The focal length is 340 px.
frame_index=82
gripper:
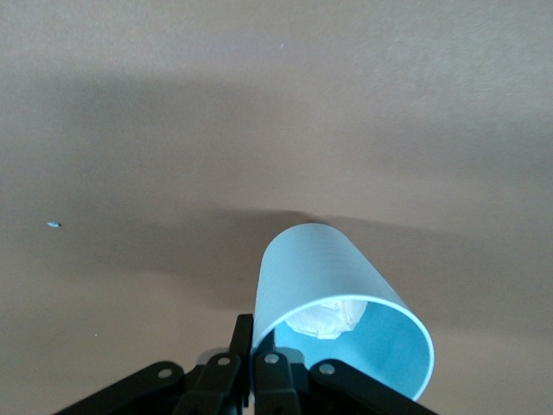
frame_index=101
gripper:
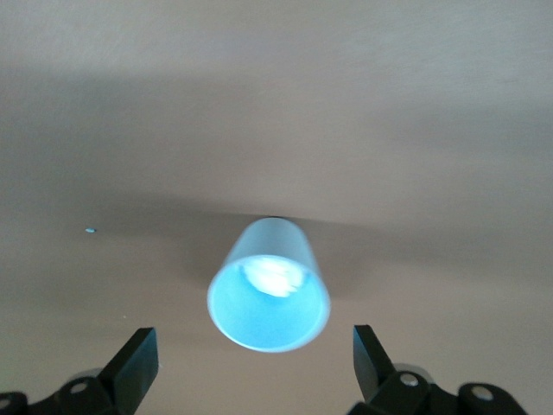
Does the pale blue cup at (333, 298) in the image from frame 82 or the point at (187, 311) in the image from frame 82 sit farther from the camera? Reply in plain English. The point at (187, 311) in the image from frame 82, I'd say.
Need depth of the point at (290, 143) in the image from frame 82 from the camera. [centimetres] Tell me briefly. Roughly 20.0 centimeters from the viewpoint.
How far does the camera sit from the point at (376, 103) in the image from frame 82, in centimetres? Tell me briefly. Maybe 18.8 centimeters.
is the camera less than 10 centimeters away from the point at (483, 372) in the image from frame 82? no
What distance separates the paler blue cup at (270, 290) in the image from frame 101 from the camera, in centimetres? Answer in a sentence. I'd estimate 26.6 centimeters.
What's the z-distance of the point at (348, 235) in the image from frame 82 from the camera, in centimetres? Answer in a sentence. It's roughly 21.9 centimeters from the lens.
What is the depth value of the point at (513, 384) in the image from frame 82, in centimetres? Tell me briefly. 25.9 centimeters or so.
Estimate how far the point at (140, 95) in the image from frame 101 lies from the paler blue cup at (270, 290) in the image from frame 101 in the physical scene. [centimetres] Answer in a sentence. I get 17.8 centimeters.
